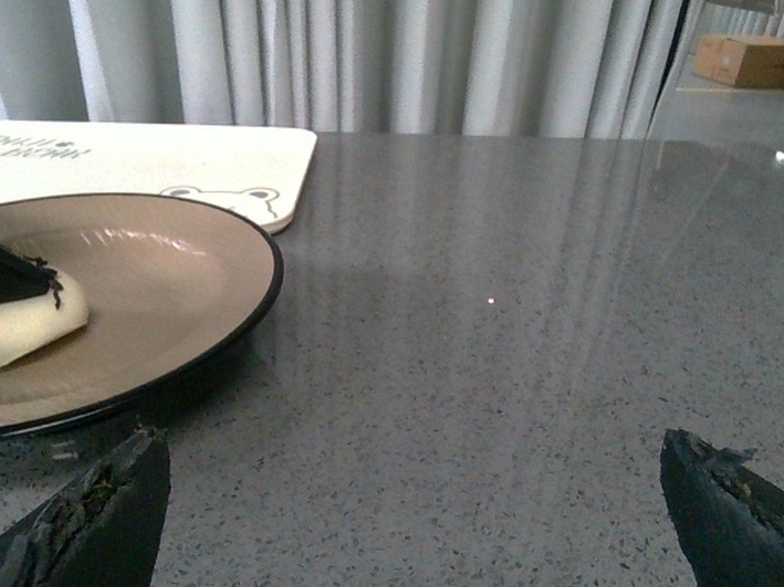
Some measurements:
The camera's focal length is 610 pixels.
The arm's lateral step to align the jaws with the plate seen at 178,275 is 10.5cm to the left.
The camera sees the plate seen at 178,275 at a depth of 34.0cm.
